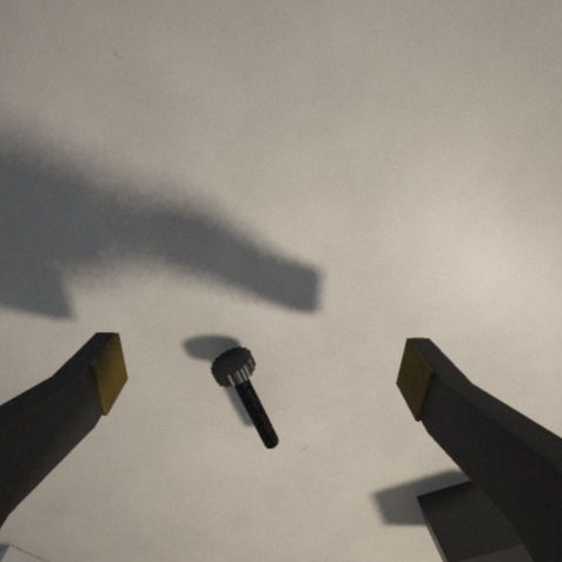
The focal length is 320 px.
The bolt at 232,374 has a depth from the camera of 13 centimetres.
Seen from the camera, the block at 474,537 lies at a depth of 18 centimetres.
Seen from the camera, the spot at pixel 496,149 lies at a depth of 12 centimetres.
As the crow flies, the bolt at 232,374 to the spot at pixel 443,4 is 15 centimetres.
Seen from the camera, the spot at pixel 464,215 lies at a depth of 13 centimetres.
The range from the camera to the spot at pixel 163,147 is 11 centimetres.
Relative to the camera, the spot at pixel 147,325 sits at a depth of 14 centimetres.
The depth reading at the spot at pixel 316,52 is 11 centimetres.
